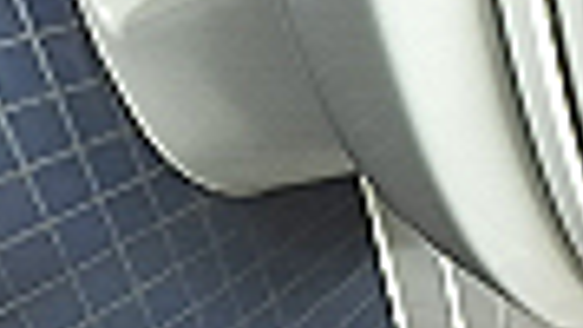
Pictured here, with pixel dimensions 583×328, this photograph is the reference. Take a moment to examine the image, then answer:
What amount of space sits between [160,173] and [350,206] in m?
0.306

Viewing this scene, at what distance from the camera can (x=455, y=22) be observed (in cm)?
25.0

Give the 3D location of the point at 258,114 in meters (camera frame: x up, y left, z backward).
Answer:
(0.041, 0.027, -0.508)

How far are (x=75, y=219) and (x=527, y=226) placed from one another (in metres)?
0.424

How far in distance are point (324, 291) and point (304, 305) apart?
39mm

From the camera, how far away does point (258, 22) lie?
0.464 m

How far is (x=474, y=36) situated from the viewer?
24.9 cm

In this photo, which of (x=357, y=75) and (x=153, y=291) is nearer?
(x=357, y=75)

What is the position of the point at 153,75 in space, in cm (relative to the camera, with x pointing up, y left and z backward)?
(7.9, 12.4, -55.4)

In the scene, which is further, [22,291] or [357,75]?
[22,291]

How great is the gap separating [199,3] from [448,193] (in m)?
0.301

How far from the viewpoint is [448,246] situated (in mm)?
340

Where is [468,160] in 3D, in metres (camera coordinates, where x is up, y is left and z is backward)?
(0.002, -0.086, -0.282)

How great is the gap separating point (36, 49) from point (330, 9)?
363 mm

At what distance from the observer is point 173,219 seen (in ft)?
2.090

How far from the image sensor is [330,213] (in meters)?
0.806

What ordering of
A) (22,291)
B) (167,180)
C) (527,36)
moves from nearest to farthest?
1. (527,36)
2. (22,291)
3. (167,180)

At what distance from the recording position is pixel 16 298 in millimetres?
525

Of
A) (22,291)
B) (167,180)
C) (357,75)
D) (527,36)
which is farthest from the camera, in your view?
(167,180)

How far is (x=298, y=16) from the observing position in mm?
329

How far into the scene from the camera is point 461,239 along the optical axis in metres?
0.319

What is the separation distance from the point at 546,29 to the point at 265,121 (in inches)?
12.00

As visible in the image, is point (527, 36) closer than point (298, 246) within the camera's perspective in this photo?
Yes
